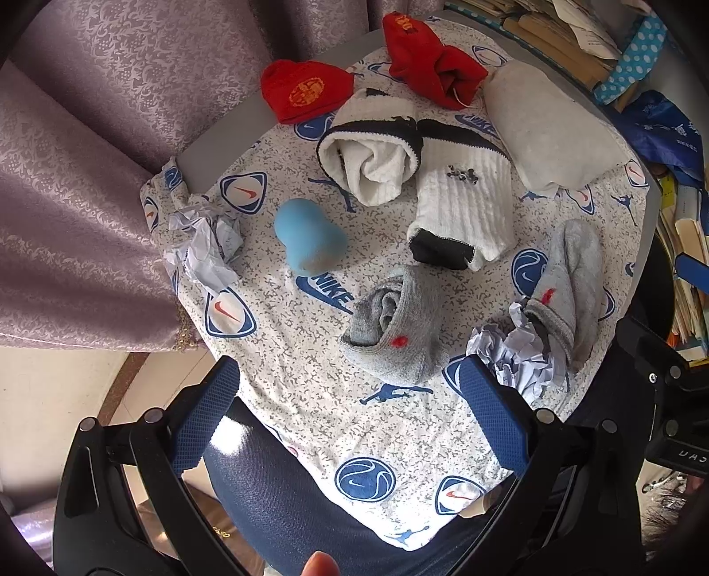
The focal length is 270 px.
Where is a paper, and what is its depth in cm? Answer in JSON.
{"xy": [205, 254], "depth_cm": 15.8}
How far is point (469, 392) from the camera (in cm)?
9.8
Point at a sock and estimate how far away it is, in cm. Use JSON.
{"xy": [461, 228], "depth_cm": 14.9}
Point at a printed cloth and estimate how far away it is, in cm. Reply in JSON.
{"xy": [402, 457], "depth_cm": 16.3}
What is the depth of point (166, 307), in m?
0.37
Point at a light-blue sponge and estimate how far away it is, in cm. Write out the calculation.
Location: (316, 243)
Endpoints: (286, 257), (326, 218)
Size in the image = √((326 − 286)² + (257 − 218)²) = 56 px
Physical size ≈ 3.5 cm
Depth = focal length × physical size ÷ size in the image = 270 × 3.5 ÷ 56 = 16.9 cm
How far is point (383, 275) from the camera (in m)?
0.18
